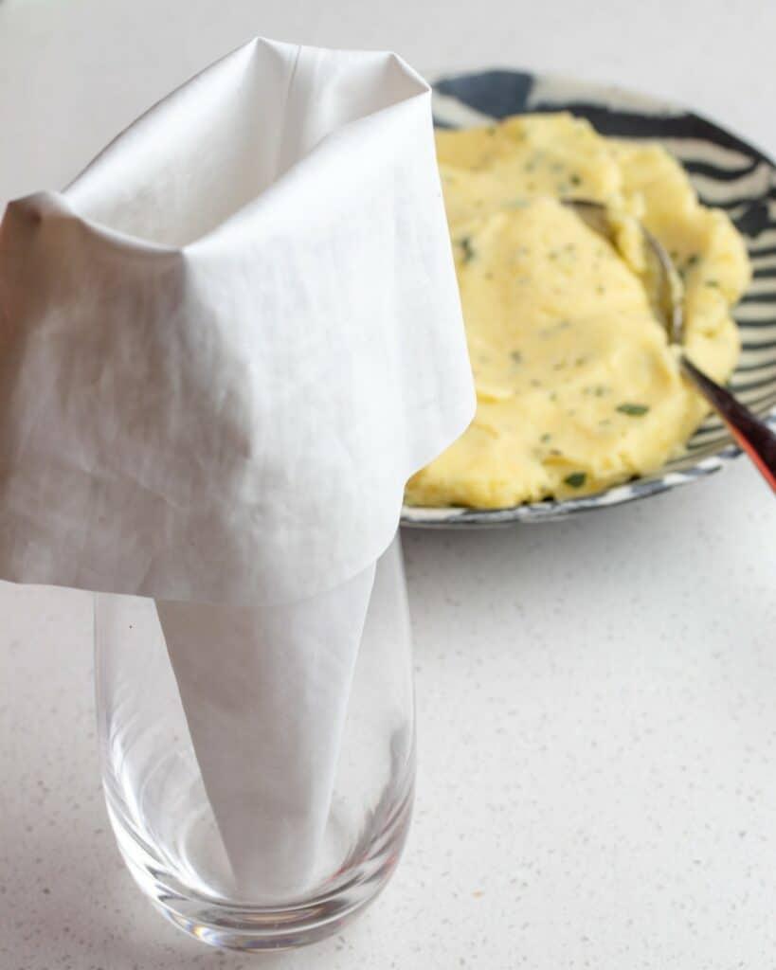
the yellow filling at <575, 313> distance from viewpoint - 30.7 inches
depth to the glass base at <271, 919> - 21.3 inches
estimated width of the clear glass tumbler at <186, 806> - 3.1 inches
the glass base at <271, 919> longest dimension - 2.4 inches
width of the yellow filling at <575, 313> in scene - 5.4 inches
